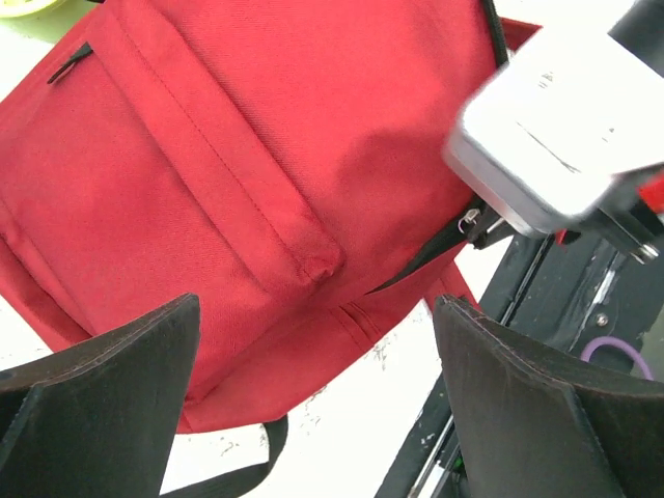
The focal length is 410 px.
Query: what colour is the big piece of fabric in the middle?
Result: red
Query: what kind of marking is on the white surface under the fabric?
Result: dark speckles and scuffs
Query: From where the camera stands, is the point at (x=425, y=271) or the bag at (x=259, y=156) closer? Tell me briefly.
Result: The bag at (x=259, y=156) is nearer.
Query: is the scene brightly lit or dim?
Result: bright
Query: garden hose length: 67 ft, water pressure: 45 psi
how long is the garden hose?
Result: 67 ft
